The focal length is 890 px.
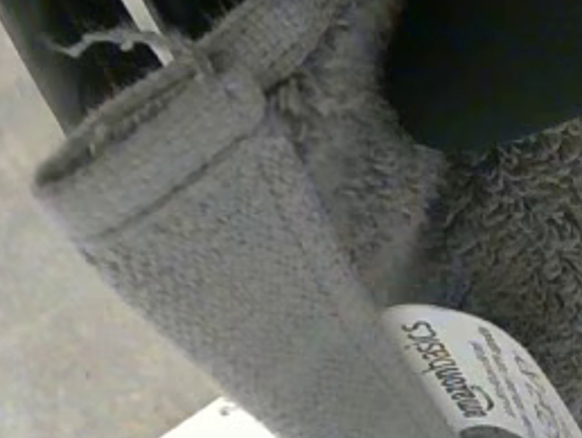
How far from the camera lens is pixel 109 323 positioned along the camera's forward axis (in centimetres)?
64.6

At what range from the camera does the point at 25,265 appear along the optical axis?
632 mm

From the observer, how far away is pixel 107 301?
0.644 m

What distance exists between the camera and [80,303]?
2.102 ft

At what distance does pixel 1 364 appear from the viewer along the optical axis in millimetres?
637
